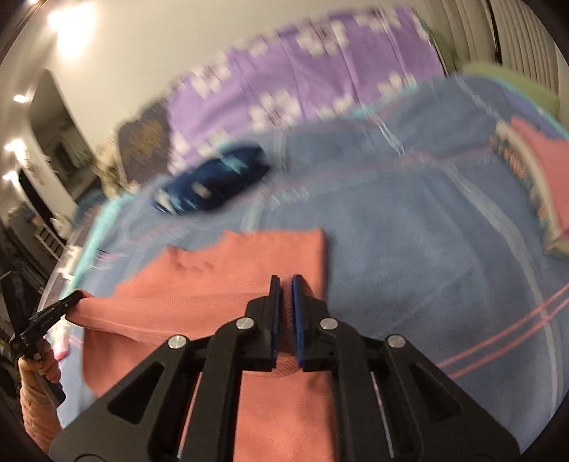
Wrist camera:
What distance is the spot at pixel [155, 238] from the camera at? 17.7 inches
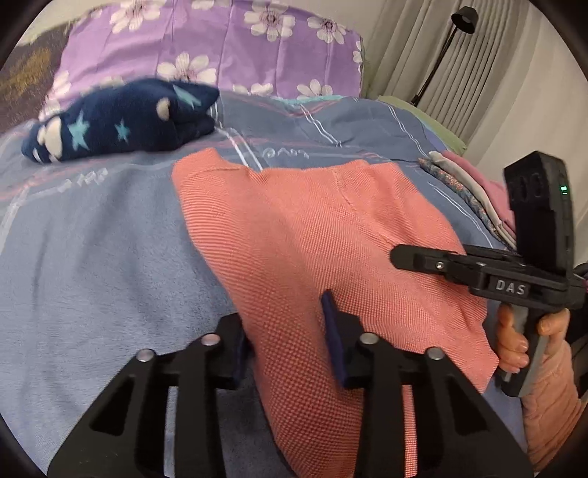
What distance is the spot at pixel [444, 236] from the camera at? 5.7 inches
